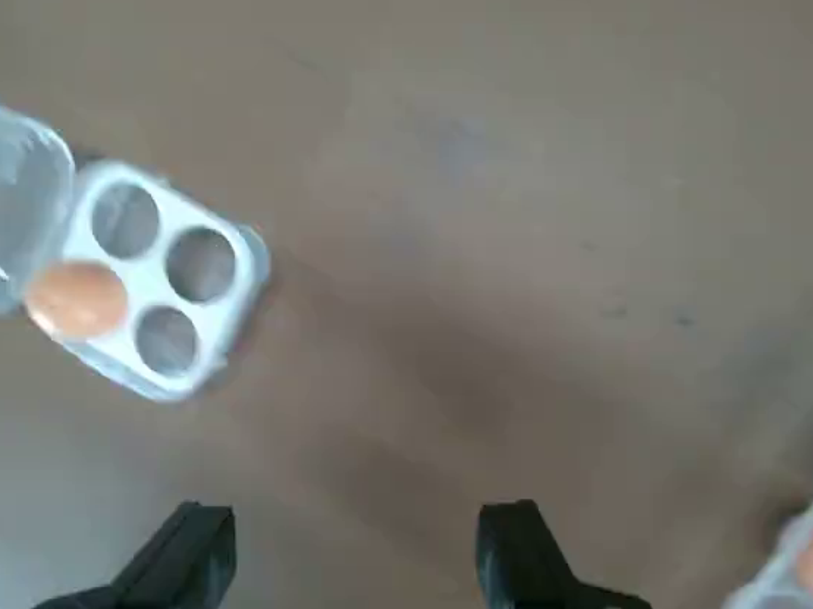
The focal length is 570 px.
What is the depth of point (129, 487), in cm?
35.2
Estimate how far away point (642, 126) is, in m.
0.278
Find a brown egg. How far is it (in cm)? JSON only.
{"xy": [77, 300], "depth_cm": 27.7}
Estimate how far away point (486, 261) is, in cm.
29.9
